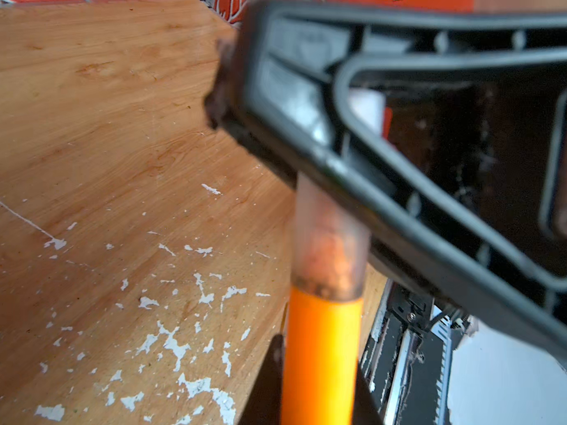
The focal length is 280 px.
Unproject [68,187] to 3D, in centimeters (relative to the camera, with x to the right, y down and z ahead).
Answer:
(-24.6, -2.8, 33.6)

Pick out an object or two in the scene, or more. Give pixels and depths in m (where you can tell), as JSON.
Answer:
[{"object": "clear pen cap", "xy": [326, 243]}, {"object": "orange pen", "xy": [319, 358], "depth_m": 0.058}]

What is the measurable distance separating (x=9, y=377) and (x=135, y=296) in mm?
97

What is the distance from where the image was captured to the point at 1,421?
235mm

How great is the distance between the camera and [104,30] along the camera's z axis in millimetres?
486

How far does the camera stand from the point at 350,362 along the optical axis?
60 mm

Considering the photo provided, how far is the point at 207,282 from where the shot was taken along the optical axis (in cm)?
34.0

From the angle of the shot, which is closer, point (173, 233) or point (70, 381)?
point (70, 381)

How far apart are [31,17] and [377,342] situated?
0.690 meters

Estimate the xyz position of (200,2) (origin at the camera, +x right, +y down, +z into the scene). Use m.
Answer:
(-0.204, -0.489, 0.669)

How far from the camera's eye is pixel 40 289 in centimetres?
28.2

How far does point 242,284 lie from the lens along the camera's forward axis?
35.6cm

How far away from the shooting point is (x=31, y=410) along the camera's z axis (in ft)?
0.798

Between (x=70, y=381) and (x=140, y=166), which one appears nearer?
(x=70, y=381)

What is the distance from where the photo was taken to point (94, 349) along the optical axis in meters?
0.275

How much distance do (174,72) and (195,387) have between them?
0.465 metres

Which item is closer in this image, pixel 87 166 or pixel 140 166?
pixel 87 166

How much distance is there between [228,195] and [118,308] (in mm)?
185
